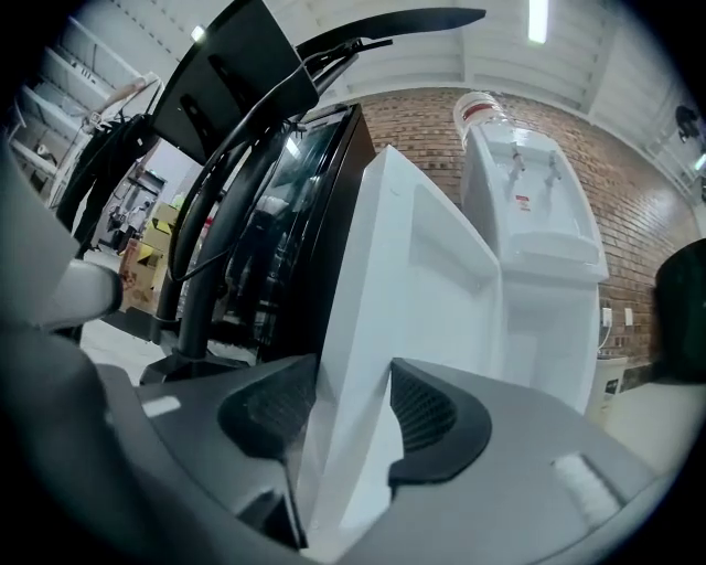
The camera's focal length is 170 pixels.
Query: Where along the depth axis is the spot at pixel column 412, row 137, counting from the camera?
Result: 33.7 inches
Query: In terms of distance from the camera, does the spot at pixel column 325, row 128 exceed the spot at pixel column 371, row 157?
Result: no
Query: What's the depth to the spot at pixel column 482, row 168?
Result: 11.5 inches
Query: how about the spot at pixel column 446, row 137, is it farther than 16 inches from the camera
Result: yes
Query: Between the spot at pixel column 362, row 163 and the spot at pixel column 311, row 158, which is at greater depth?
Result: the spot at pixel column 362, row 163
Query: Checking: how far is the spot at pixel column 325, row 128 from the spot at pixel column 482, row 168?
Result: 20.3 inches
